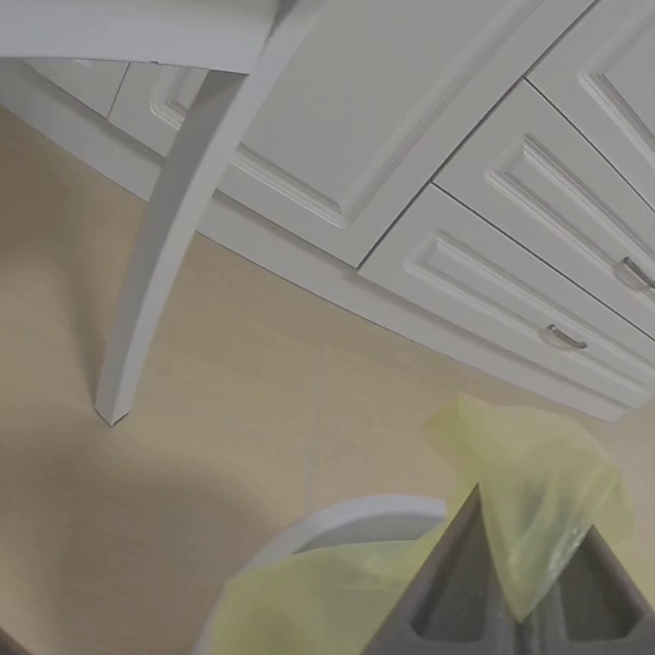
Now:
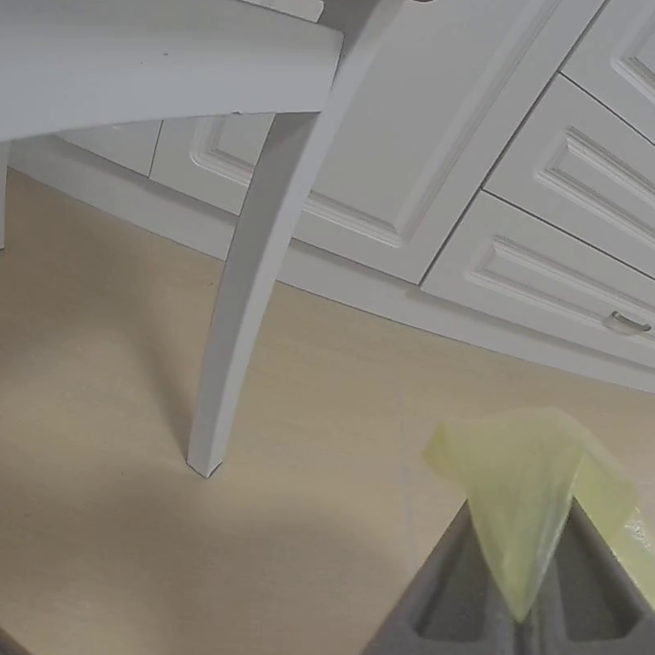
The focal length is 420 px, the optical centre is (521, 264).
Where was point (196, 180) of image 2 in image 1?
[152, 130]
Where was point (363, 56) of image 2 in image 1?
[298, 25]
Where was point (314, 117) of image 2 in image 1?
[244, 77]
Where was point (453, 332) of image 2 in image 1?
[387, 321]
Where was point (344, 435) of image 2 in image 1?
[255, 406]
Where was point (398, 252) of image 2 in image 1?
[340, 232]
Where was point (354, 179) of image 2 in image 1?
[306, 152]
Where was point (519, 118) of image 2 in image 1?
[478, 117]
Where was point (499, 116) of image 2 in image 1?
[458, 112]
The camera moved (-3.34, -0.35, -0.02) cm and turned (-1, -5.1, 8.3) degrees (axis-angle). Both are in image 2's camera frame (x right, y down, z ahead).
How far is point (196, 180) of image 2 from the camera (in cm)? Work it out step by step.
Same point in image 1: (152, 130)
Lens distortion: too large to triangulate
Depth by eye ≈ 43.9 cm
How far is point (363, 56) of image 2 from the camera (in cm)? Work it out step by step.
Same point in image 1: (298, 25)
Lens distortion: too large to triangulate
Depth by eye ≈ 18.2 cm
